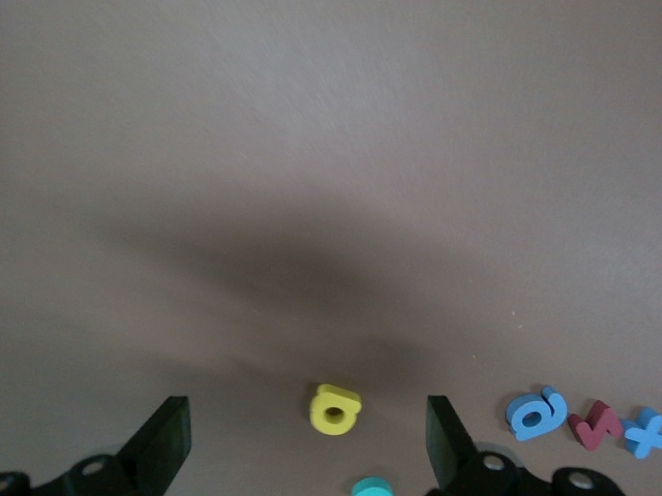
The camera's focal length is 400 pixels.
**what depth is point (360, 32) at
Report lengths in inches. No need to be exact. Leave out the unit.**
7

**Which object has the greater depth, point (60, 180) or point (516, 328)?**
point (516, 328)

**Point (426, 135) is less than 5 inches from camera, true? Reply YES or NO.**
NO

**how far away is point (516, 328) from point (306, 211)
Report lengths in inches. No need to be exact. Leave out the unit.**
5

